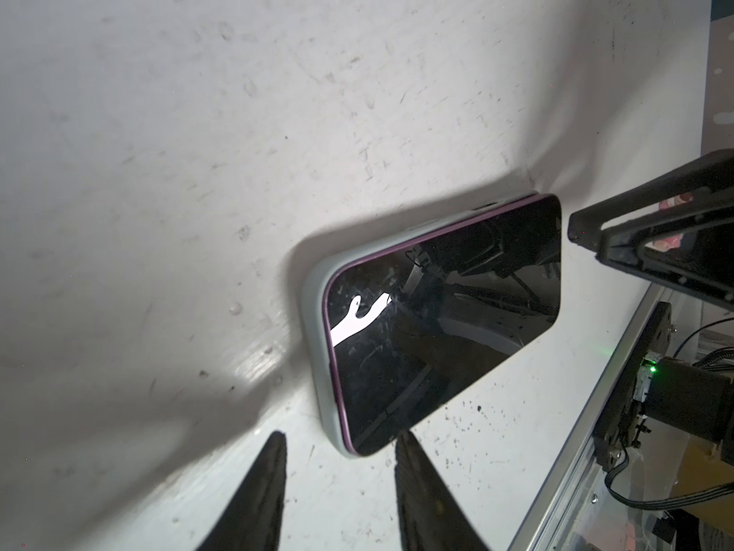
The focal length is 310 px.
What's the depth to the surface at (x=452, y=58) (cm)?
Roughly 12.5 cm
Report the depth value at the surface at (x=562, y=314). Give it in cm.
Roughly 24.1 cm
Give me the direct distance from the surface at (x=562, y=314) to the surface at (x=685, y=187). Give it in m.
Roughly 0.103 m
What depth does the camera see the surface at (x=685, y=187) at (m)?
Roughly 0.163 m
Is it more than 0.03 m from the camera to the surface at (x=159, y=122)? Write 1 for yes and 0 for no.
1
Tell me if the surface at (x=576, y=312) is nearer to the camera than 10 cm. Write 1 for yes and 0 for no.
0
